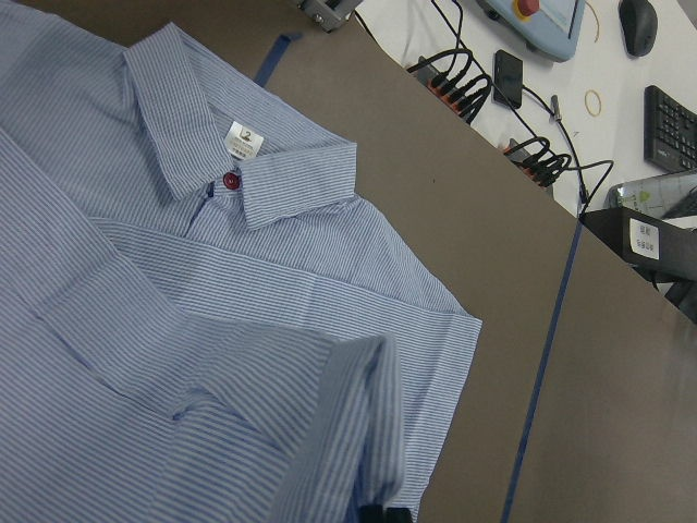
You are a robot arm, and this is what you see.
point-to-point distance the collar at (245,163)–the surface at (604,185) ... 26.5 inches
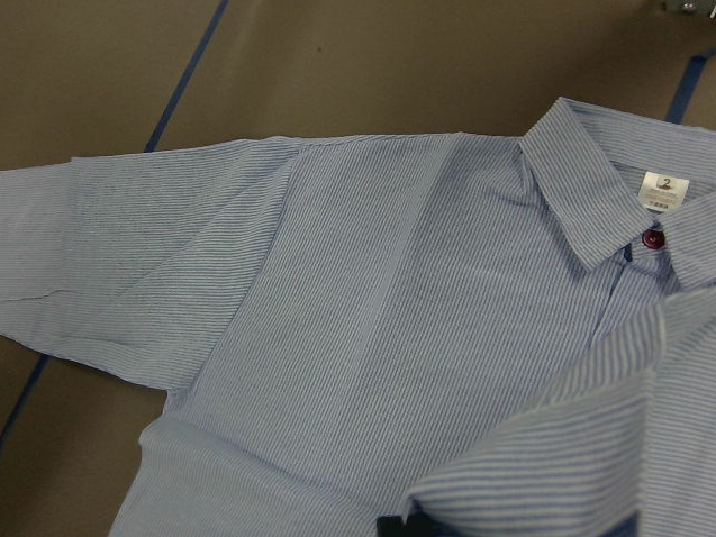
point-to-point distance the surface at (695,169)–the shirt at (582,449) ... 9.8 inches
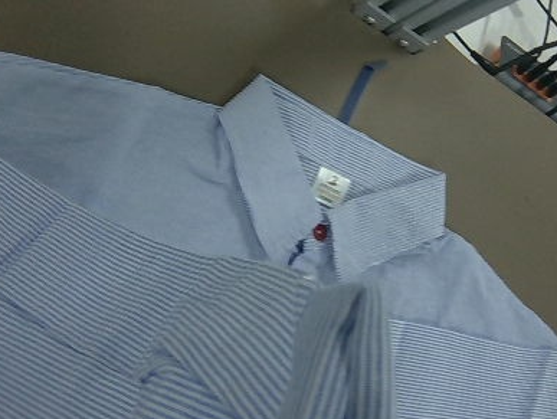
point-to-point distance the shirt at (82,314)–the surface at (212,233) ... 3.6 inches
